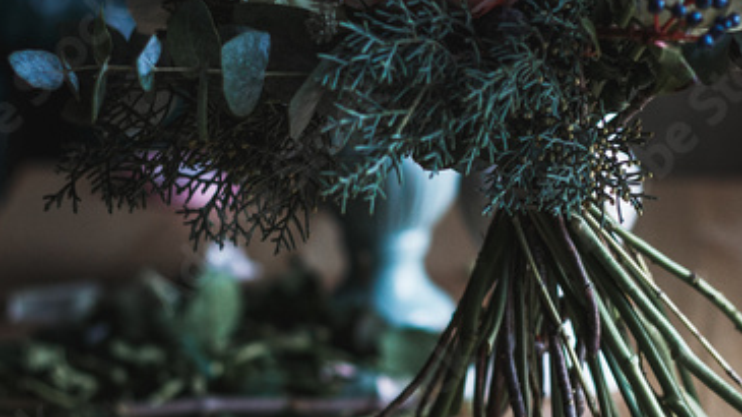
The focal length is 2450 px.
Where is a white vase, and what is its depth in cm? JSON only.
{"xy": [399, 249], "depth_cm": 126.3}
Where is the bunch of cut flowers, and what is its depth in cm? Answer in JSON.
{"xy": [553, 29], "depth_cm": 80.1}
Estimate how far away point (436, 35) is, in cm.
79.9
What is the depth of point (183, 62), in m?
0.83
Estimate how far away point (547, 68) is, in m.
0.80
